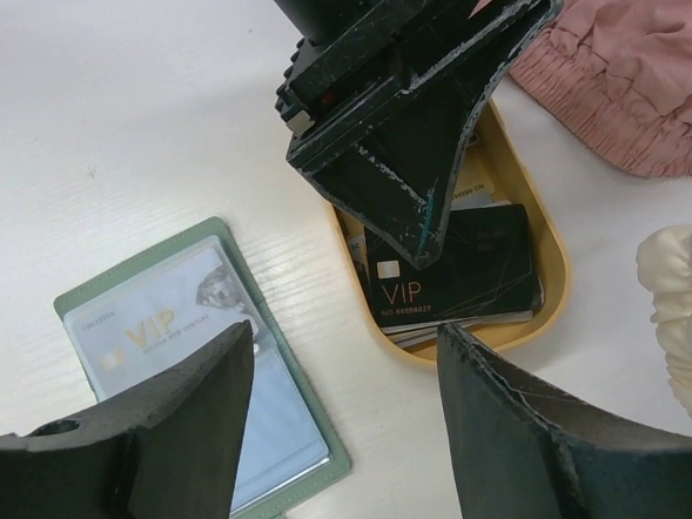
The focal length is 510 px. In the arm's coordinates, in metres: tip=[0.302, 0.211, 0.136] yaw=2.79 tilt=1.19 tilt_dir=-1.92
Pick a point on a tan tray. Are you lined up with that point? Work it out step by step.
Tan tray: pixel (491, 161)
Where the gripper would land if lowered straight down: (349, 376)
Error right in the image: about 0.081 m
Error up in the image: about 0.117 m
Image right, in the arm's axes = (cos(yaw), sin(yaw)) = (cos(2.79), sin(2.79)) = (-0.939, 0.344)
Image up, in the arm's axes = (-sin(yaw), cos(yaw)) = (-0.344, -0.939)
Move = error right * image right + error up * image up = 0.081 * (-0.939, 0.344) + 0.117 * (-0.344, -0.939) = (-0.116, -0.082) m
New position = tip + move = (0.302, 0.211) + (-0.116, -0.082) = (0.186, 0.129) m
Length of the move = sqrt((-0.116)^2 + (-0.082)^2) = 0.142 m
Lined up (within 0.02 m)? 0.142 >= 0.02, so no
